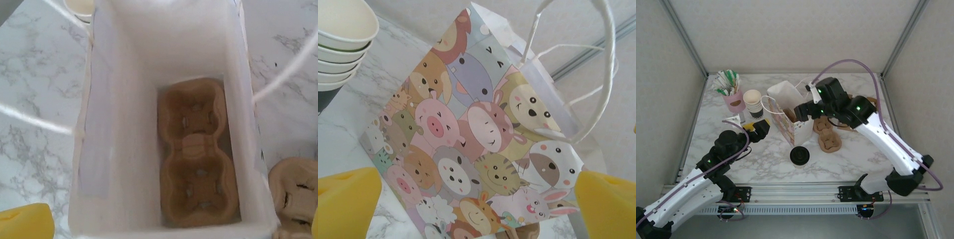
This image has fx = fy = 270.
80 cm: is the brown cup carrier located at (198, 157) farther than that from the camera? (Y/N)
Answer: N
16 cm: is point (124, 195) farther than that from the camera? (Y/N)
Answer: Y
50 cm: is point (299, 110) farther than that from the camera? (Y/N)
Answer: N
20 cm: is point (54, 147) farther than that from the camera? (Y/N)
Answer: Y
